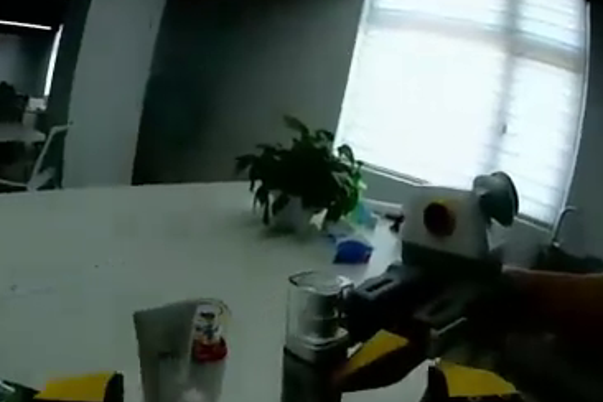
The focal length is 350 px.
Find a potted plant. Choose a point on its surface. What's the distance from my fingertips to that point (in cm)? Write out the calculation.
Where the fingertips would meet: at (270, 347), depth: about 12.4 cm
Potted plant: at (308, 178), depth: about 105.2 cm
Ahead = object depth - fingertip depth = 105.2 - 12.4 = 92.8 cm
Right of the fingertips: about 9.9 cm
Down from the fingertips: about -15.3 cm
Total distance = sqrt(ahead^2 + right^2 + down^2) = sqrt(92.8^2 + 9.9^2 + (-15.3)^2) = 94.6 cm
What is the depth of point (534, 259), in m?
1.850
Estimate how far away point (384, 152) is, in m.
2.456
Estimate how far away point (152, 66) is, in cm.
365.7
